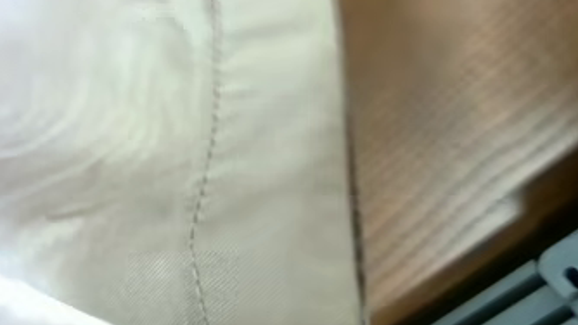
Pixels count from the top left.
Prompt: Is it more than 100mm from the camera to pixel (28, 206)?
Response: yes

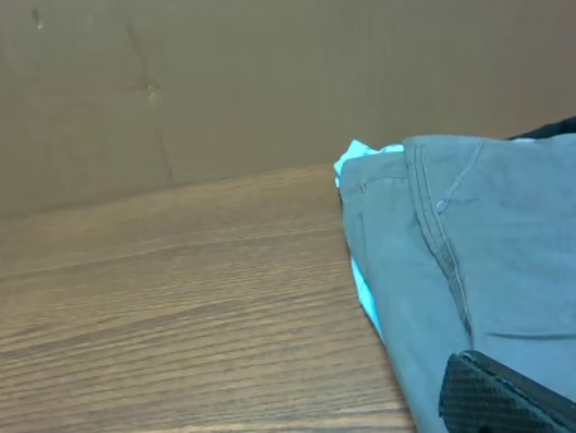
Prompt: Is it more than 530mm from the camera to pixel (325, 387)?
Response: no

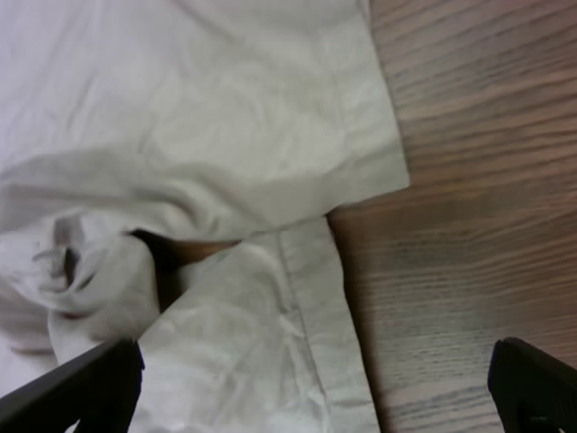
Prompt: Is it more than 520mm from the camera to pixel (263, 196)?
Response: no

